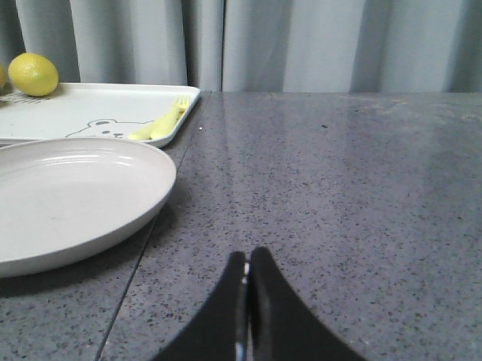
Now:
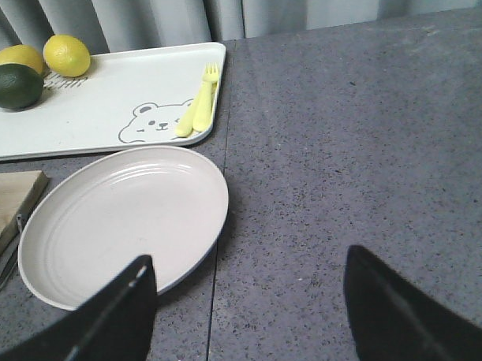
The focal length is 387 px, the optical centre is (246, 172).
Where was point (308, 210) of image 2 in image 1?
[268, 211]
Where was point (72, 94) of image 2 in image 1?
[27, 107]
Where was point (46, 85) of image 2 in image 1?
[2, 99]
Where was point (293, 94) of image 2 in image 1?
[263, 127]
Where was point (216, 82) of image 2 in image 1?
[184, 110]
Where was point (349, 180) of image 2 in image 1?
[317, 191]
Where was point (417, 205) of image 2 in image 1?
[394, 216]
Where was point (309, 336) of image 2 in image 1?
hidden
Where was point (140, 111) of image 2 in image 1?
[96, 124]
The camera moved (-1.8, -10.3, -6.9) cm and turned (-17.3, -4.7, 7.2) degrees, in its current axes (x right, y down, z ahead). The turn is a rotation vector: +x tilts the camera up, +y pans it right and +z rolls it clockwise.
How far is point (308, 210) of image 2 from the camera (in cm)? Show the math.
Match in image 1: (268, 211)
Lens distortion: small
Without the rotation = (268, 211) rotated by (17.3, 4.7, -7.2) degrees = (298, 88)
Shift in y = 88 - 210 = -122 px
Pixels from centre = 88 - 172 = -84 px
Depth = (focal length · move down - pixels from centre · move ahead) / shift = (387 · (-10.3) - (-84) · (-6.9)) / (-122) = (-3986.1 - 579.6) / (-122) = -4565.7 / (-122) = 37.4 cm
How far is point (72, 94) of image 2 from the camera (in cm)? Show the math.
Match in image 1: (27, 107)
Lens distortion: small
Without the rotation = (27, 107) rotated by (17.3, 4.7, -7.2) degrees = (36, 12)
Shift in y = 12 - 94 = -82 px
Pixels from centre = 12 - 172 = -160 px
Depth = (focal length · move down - pixels from centre · move ahead) / shift = (387 · (-10.3) - (-160) · (-6.9)) / (-82) = (-3986.1 - 1104) / (-82) = -5090.1 / (-82) = 62.1 cm
